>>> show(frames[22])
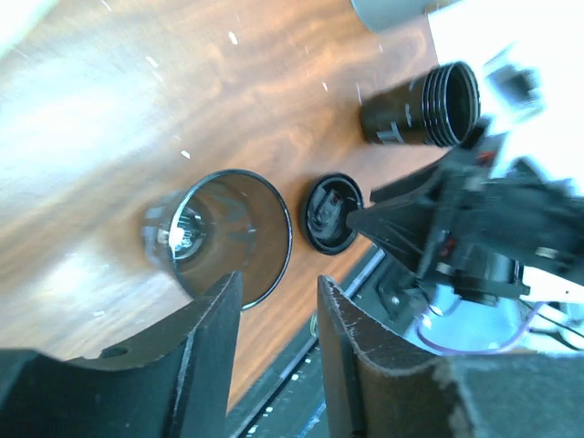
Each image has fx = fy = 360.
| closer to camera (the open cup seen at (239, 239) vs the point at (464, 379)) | point at (464, 379) |
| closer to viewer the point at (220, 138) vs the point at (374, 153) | point at (220, 138) |
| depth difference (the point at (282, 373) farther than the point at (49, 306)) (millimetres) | 143 |
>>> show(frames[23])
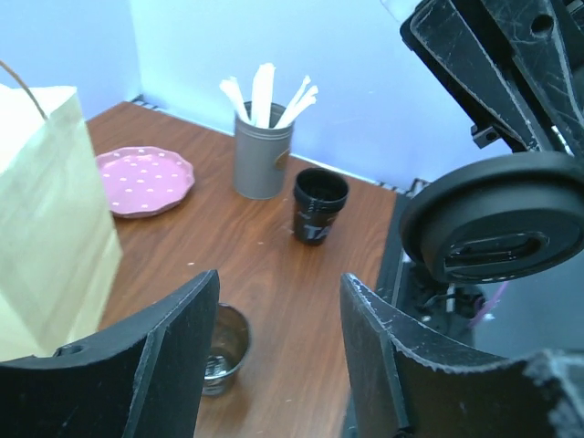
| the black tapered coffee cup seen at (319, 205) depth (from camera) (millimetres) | 547 |
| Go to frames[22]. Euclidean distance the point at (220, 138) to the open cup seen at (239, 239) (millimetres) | 95 |
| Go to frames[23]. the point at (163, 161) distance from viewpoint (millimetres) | 714 |
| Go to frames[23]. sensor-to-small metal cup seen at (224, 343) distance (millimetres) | 457 |
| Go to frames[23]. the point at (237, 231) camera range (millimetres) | 626 |
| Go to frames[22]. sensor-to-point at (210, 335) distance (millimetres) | 92 |
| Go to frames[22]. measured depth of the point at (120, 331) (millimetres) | 263 |
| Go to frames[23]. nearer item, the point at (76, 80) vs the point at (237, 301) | point at (237, 301) |
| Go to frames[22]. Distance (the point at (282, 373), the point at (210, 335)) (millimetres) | 313 |
